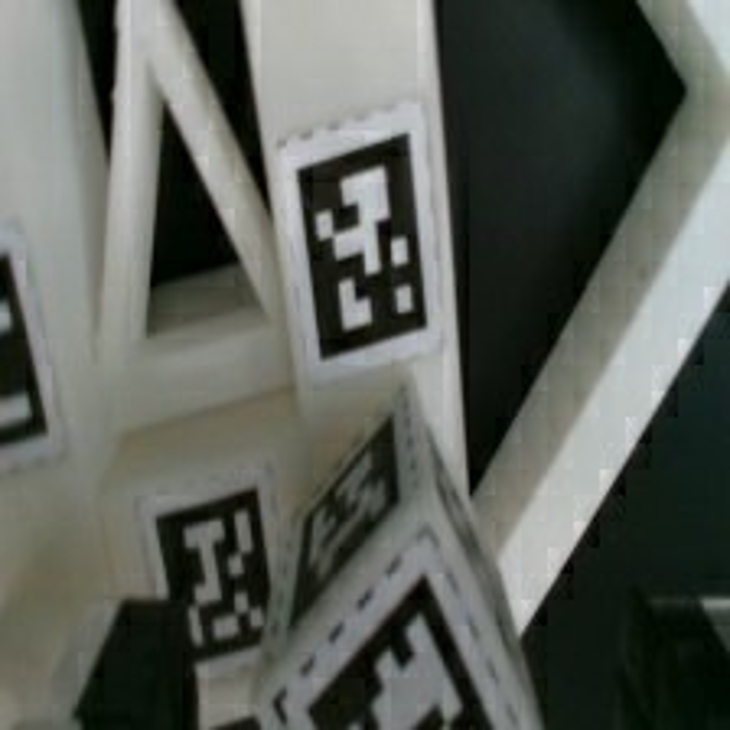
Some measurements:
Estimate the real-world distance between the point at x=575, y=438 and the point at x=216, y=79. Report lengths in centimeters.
Roughly 13.9 centimeters.

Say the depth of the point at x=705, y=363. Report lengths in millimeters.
Looks like 206 millimeters.

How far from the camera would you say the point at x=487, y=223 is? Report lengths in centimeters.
Roughly 19.0 centimeters.

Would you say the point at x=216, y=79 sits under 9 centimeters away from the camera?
no

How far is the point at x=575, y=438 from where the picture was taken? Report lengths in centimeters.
Approximately 17.5 centimeters.

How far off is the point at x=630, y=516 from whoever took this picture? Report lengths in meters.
Somewhere near 0.219 meters.

